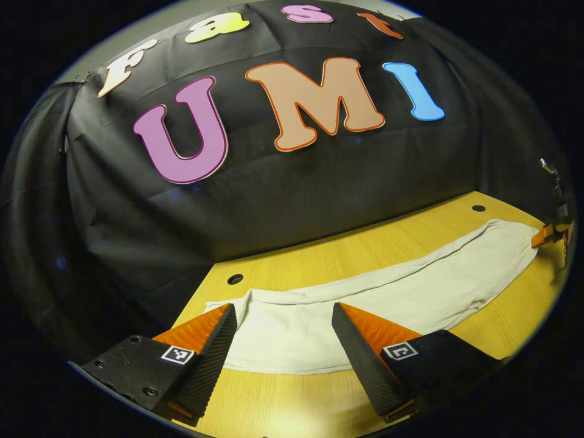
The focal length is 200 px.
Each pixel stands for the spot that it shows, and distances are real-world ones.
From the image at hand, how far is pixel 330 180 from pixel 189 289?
2.257 feet

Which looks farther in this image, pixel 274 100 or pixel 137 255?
pixel 137 255

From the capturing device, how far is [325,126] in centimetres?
44.0

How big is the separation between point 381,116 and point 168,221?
0.735 m

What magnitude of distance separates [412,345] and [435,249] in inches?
18.02

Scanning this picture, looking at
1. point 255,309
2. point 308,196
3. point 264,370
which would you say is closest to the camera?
point 264,370

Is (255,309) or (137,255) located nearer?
(255,309)

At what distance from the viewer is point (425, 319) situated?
0.736ft

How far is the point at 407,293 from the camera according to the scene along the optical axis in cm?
29.6

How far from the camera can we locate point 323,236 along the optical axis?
62.1 centimetres

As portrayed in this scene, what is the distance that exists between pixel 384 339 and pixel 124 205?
751 millimetres

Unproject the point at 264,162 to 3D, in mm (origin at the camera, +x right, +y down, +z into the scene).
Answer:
(-71, -166, 482)

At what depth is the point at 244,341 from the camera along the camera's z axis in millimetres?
296

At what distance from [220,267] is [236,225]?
0.240 meters

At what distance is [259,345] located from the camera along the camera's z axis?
0.281m

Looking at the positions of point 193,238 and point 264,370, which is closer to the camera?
point 264,370

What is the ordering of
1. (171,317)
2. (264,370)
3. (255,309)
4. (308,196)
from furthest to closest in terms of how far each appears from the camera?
1. (171,317)
2. (308,196)
3. (255,309)
4. (264,370)

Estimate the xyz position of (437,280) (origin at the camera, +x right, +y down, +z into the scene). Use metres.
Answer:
(0.292, 0.135, 0.289)

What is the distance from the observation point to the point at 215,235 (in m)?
0.589

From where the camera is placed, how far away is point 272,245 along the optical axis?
0.618 m

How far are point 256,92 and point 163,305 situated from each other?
0.955m

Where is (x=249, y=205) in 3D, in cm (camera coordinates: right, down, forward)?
(-12.0, -4.3, 54.3)

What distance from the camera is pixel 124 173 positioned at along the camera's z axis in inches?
17.34
